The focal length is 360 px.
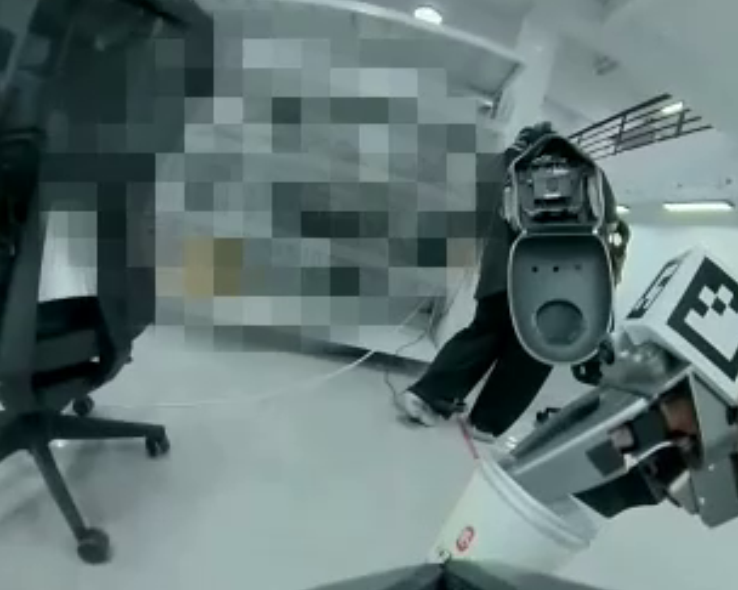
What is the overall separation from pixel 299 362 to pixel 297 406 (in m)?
0.572

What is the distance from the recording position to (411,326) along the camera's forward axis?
102.52 inches

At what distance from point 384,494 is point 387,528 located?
0.152 m

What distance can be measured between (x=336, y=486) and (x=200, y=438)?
1.571 feet

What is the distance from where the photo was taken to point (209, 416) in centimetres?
127.2

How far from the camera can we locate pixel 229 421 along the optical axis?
126.7 centimetres

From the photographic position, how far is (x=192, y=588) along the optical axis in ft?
1.867

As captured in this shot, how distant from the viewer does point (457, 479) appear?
3.729ft

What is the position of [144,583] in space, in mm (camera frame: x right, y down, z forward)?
(-480, 532, 552)

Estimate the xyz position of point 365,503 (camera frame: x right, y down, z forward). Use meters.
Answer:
(-0.029, 0.589, 0.940)

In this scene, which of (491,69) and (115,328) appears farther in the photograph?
(491,69)

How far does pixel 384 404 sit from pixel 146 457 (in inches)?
41.46

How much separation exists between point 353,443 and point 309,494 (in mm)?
353

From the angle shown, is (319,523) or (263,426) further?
(263,426)

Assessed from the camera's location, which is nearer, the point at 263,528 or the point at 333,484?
the point at 263,528

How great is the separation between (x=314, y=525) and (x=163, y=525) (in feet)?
1.202

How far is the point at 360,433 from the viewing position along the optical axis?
4.493 ft

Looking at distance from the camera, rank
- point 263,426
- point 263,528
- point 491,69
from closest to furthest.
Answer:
1. point 263,528
2. point 263,426
3. point 491,69

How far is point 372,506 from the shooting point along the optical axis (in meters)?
0.931

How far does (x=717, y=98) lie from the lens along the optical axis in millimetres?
2241

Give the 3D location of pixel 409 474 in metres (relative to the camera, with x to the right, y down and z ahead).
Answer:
(0.120, 0.599, 1.124)

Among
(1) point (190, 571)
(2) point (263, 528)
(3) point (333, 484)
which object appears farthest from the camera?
(3) point (333, 484)

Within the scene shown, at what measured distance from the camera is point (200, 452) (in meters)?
1.040
